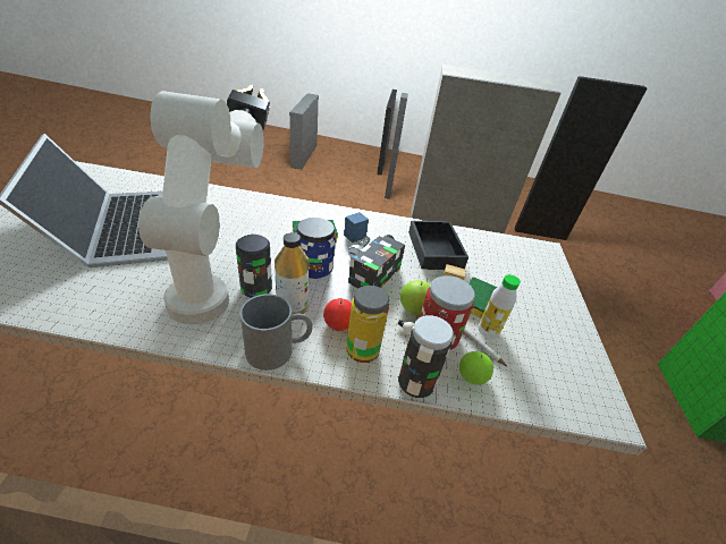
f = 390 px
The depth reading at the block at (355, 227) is 0.99 m.
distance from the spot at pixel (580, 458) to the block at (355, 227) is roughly 1.25 m
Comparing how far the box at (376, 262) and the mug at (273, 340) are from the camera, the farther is the box.
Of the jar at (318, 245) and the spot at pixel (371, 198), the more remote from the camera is the spot at pixel (371, 198).
